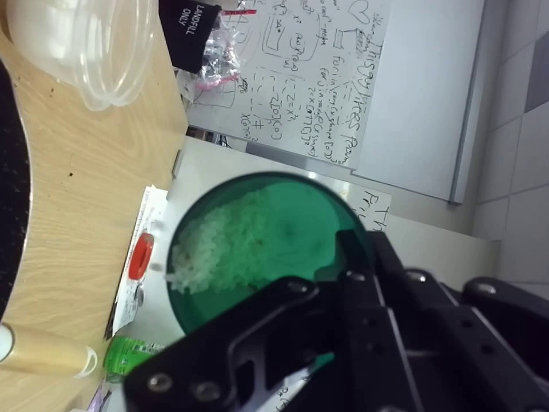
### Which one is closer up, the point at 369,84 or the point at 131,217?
the point at 131,217

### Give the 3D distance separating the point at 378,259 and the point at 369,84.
159 centimetres

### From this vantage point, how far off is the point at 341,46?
162 centimetres

